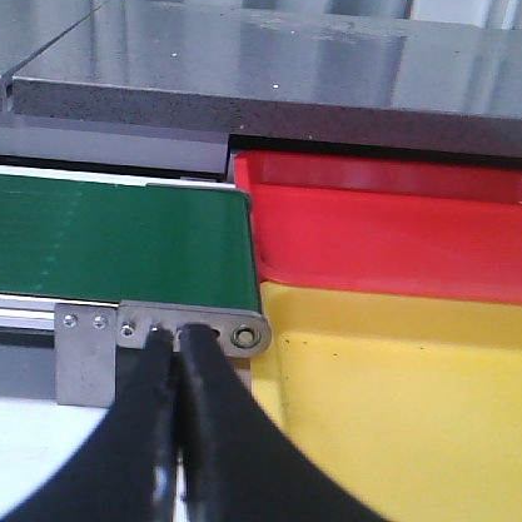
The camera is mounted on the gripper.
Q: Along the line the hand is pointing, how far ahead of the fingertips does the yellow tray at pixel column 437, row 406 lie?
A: about 20.1 cm
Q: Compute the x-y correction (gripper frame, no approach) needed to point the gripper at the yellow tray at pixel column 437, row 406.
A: 14.7 cm right, 16.4 cm down
